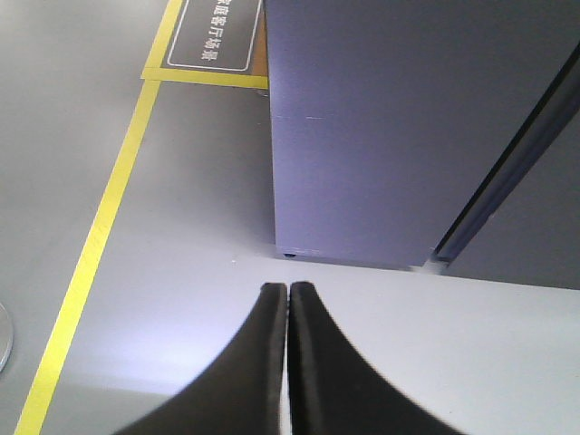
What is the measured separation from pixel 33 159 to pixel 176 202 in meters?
0.47

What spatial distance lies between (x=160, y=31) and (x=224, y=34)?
0.23 metres

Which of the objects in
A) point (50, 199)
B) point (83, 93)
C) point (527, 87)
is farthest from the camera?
point (83, 93)

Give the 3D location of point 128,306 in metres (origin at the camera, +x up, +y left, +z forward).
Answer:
(-0.251, 0.400, 1.106)

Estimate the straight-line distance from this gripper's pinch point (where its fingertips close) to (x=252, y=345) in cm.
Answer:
3.7

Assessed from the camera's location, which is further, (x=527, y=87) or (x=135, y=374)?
(x=135, y=374)

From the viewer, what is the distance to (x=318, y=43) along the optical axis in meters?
0.56

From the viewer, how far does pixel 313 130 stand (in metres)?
0.70

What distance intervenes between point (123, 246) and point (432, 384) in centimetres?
82.8

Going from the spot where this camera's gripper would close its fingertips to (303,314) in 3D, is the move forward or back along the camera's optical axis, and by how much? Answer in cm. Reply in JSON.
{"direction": "back", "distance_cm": 2.0}

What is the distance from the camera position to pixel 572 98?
60.0 cm

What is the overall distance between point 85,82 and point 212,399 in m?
1.61

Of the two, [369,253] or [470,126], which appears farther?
[369,253]

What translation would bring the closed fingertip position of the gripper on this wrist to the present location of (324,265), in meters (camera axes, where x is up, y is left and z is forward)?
(-0.124, -0.088, 1.022)

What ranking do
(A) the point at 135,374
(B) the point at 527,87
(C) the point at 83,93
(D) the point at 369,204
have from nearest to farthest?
(B) the point at 527,87
(D) the point at 369,204
(A) the point at 135,374
(C) the point at 83,93

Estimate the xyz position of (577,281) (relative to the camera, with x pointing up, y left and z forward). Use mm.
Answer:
(-180, -679, 1065)

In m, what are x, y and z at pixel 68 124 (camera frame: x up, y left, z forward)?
(0.249, 0.685, 1.384)

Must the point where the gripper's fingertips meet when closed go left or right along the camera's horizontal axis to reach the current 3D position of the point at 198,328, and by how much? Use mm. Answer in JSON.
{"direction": "left", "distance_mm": 220}

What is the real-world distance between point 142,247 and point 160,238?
0.05 m

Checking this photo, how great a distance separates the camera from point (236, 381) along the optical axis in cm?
7.2

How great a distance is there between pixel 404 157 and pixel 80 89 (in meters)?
1.17

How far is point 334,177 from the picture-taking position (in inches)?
31.57

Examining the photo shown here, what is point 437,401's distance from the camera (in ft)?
3.24

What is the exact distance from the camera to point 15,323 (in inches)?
43.27

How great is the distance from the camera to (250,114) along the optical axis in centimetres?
137.0

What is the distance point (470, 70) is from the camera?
573mm

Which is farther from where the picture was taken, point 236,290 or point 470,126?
point 236,290
